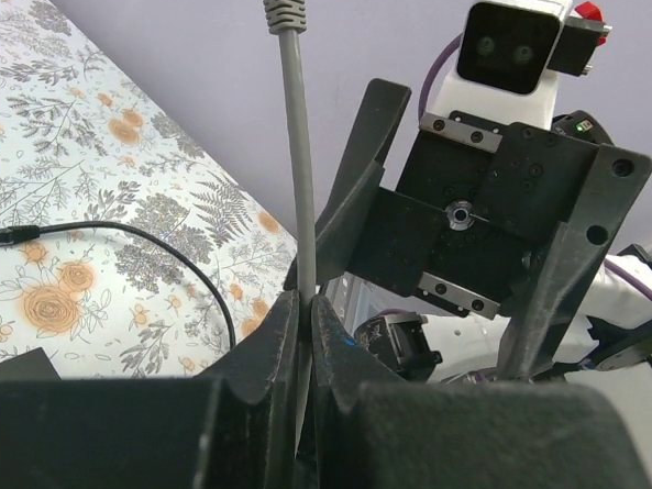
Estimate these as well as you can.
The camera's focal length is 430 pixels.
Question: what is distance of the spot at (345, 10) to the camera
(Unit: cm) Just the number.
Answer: 57.8

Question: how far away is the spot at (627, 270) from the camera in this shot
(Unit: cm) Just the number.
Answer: 41.0

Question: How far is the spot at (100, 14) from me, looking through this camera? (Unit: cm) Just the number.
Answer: 62.4

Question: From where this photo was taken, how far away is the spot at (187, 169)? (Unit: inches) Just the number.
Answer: 23.3

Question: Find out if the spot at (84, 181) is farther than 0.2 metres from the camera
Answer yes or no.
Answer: Yes

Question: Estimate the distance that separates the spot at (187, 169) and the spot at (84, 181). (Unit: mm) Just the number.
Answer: 167

